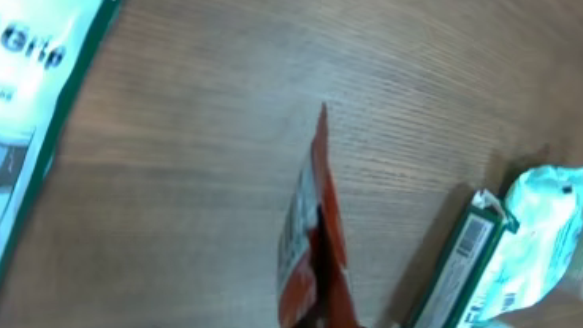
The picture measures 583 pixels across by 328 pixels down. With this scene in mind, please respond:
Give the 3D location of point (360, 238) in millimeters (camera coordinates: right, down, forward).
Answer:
(36, 39, 267)

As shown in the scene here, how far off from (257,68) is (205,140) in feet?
0.108

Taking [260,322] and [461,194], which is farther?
[461,194]

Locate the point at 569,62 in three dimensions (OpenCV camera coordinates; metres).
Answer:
(0.185, -0.068, 0.332)

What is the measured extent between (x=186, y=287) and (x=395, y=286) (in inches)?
5.55

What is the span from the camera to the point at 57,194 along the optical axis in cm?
16.8

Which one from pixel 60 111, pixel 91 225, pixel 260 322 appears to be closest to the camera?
pixel 60 111

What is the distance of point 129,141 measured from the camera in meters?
0.176

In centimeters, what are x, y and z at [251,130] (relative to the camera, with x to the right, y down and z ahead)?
(-1.5, -1.3, 20.3)

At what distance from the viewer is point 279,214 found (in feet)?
0.745

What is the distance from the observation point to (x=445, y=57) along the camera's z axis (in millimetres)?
257

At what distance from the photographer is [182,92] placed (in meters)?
0.181

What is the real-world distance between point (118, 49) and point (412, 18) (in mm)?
133

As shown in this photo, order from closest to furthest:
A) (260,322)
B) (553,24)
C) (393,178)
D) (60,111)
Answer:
(60,111) < (260,322) < (393,178) < (553,24)

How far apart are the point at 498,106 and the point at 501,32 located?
45 millimetres

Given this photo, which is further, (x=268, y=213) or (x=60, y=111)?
(x=268, y=213)

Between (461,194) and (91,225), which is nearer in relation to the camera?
(91,225)

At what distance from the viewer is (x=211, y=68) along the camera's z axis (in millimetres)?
184

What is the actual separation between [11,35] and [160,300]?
114mm

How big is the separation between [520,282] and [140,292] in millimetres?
264

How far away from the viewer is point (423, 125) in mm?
265

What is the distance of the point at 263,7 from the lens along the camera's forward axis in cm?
18.7

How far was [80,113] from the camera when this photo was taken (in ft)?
0.538
